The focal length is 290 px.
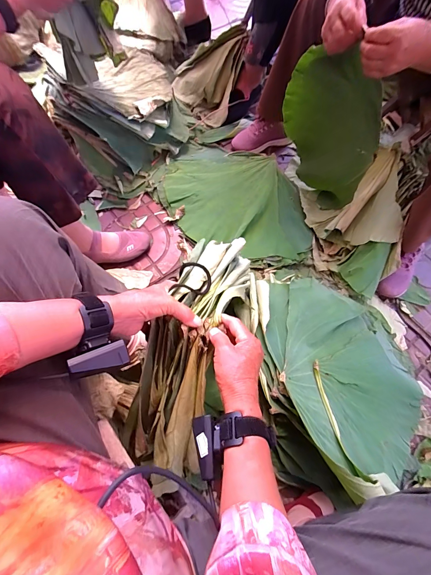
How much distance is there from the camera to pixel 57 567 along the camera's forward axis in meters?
0.170

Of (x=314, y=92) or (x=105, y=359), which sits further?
(x=314, y=92)

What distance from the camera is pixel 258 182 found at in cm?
85.2

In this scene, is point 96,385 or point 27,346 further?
point 96,385

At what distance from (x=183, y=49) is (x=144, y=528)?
1414 mm

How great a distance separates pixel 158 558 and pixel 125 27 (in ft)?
4.512

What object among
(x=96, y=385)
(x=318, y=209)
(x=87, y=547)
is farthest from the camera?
(x=318, y=209)

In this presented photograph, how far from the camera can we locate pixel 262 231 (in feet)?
2.697

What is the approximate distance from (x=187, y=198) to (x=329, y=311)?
52.9cm

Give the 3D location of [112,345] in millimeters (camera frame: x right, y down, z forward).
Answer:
(-127, 72, 355)

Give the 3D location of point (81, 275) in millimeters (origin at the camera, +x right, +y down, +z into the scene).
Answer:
(-197, -18, 428)

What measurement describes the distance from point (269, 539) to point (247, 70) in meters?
1.191

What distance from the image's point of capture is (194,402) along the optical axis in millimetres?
452

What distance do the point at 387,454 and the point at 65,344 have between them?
24.44 inches

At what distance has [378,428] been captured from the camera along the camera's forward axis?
0.575m

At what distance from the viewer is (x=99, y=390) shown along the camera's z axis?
54.2cm

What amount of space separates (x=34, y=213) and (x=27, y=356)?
0.603ft

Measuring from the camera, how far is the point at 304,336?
62.2cm

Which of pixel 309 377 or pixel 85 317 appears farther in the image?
pixel 309 377

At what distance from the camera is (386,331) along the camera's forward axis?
74.2cm

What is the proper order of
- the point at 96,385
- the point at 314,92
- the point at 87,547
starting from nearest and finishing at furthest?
the point at 87,547
the point at 96,385
the point at 314,92

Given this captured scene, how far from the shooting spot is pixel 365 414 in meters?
0.577

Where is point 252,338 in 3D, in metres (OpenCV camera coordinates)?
(0.050, 0.069, 0.388)
